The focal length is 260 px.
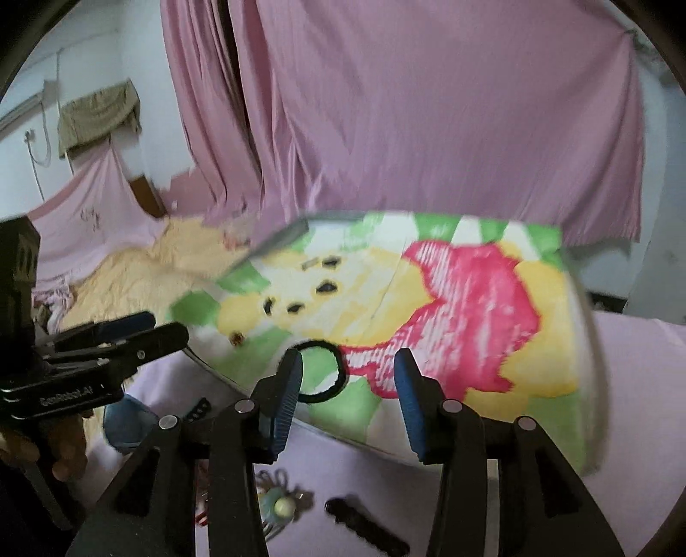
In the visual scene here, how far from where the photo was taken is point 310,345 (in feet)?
0.693

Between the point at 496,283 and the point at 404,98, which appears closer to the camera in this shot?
the point at 496,283

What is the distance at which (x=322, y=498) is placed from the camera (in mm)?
118

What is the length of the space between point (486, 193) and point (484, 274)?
2.231 ft

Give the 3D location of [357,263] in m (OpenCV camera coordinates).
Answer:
(0.014, -0.029, 0.294)

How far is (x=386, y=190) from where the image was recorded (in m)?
0.843

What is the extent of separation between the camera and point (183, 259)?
1.215m

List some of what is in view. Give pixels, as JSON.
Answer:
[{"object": "ring", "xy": [237, 339]}, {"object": "black hair clip", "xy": [365, 523]}, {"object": "hair tie", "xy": [318, 343]}]

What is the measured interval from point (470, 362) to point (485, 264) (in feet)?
0.385

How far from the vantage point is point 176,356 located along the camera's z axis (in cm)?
23.0

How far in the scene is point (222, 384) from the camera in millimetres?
195

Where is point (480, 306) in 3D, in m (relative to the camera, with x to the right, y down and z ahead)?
(0.121, 0.016, 0.212)

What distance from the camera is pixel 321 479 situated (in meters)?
0.128

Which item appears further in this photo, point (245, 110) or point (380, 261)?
point (245, 110)

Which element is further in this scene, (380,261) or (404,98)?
(404,98)

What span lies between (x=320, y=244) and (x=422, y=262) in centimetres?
13.5

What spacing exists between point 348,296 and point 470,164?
2.422 ft

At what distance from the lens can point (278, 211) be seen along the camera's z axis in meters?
0.929
